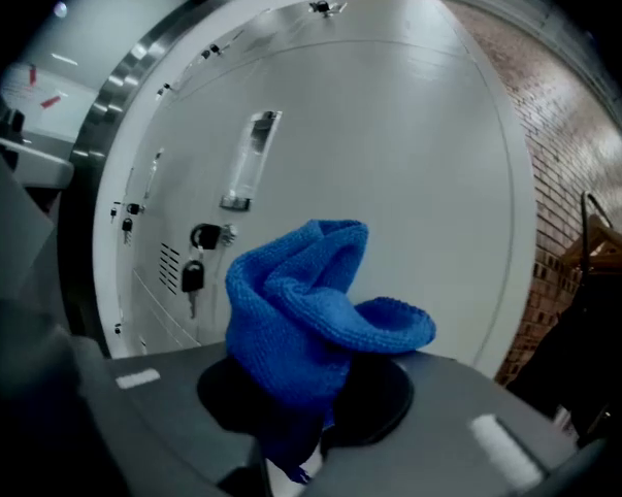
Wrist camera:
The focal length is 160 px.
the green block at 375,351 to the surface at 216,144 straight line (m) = not in this picture
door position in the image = 392,164
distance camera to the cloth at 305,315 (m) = 0.05
